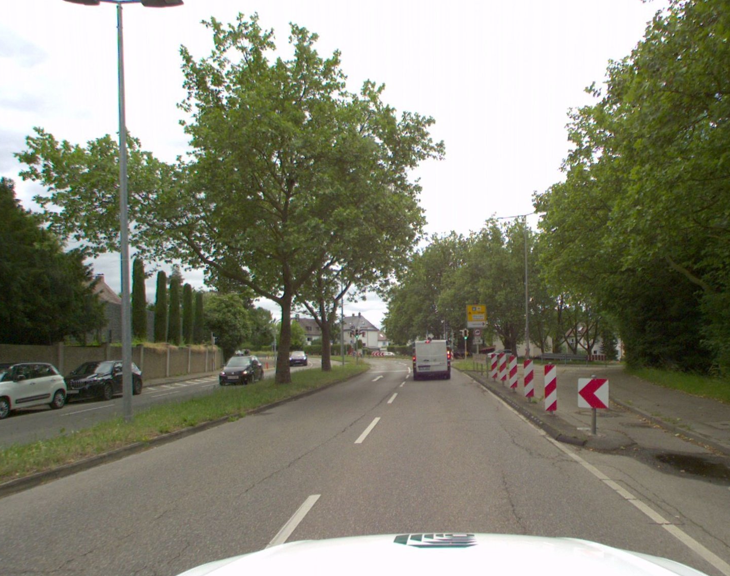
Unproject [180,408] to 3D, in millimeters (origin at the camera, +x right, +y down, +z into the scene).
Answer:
(-4061, 2717, 11463)

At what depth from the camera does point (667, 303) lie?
69.1 feet

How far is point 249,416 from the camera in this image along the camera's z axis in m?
12.7

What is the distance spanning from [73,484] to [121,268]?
482 cm

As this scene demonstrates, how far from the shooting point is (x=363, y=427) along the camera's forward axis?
972cm

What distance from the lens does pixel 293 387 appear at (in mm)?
17585

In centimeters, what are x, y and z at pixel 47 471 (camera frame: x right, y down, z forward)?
(-404, 236, 670)

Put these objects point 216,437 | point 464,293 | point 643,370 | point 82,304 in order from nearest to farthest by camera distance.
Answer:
1. point 216,437
2. point 643,370
3. point 82,304
4. point 464,293

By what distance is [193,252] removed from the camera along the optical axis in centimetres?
1972

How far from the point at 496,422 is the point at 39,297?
69.3 feet

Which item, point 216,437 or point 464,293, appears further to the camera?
point 464,293

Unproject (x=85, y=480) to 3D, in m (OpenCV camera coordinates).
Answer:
(-3.49, 2.43, 6.50)

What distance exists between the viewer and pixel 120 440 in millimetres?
8512

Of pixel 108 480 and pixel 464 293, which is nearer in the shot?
pixel 108 480

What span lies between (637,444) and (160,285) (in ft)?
128

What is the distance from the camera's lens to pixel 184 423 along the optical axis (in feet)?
33.1

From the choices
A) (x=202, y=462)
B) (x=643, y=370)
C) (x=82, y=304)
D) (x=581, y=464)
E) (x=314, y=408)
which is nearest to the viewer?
(x=581, y=464)

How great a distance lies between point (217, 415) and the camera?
38.3 ft

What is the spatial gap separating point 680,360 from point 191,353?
34.6 m

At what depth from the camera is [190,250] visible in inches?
868

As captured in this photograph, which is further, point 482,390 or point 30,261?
point 30,261

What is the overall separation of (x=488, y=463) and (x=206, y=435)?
589cm

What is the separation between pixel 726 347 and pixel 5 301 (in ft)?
84.1
